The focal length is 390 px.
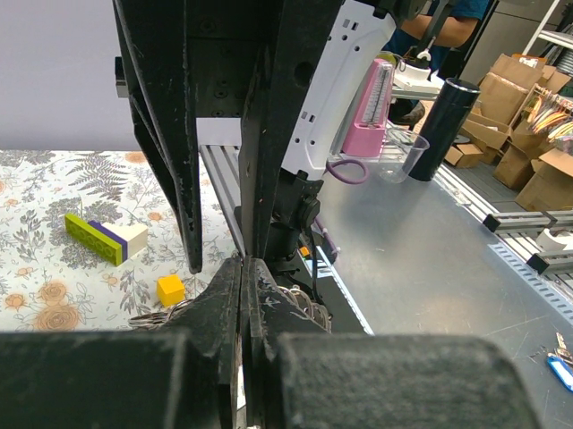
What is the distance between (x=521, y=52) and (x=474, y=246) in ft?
13.58

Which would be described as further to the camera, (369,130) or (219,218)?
(369,130)

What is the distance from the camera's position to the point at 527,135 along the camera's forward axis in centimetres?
309.3

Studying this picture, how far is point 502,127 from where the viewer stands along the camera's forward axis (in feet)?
11.16

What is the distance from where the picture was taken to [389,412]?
0.098 feet

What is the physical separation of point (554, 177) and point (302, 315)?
3.13m

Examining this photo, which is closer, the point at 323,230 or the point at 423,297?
the point at 423,297

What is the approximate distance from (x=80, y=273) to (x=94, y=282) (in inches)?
0.95

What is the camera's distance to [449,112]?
79.4 centimetres

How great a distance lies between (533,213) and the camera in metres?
0.84

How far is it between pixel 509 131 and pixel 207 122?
326.1 centimetres

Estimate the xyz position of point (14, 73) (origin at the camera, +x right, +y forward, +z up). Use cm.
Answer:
(-43.7, 57.8, 22.7)

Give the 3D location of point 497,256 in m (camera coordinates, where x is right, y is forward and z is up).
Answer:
(0.371, 0.713, -0.076)

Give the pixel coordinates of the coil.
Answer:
(159, 315)

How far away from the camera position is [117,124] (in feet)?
2.28

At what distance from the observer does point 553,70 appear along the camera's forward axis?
3505 mm

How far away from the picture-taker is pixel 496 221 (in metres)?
0.78

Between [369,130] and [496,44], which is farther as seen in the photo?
[496,44]
